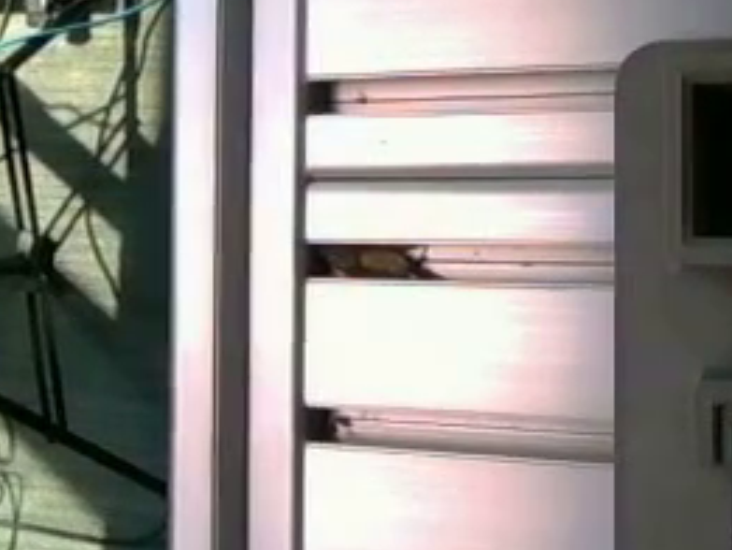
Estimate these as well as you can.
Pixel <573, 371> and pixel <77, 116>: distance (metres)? approximately 0.948 m
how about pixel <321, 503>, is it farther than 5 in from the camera yes
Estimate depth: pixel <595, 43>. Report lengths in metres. approximately 0.241 m
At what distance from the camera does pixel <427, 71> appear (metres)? approximately 0.248 m
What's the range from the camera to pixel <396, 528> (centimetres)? approximately 25.8 cm
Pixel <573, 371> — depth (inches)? approximately 9.8 in
